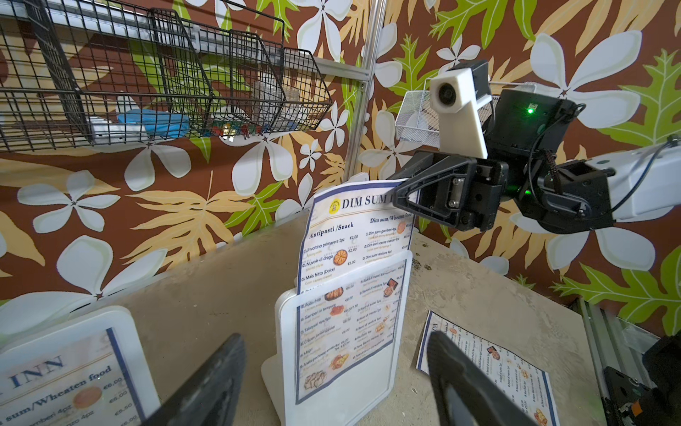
Q: Check the distance from my fingertips to the menu near (x=358, y=228). Use meters.
A: 0.124
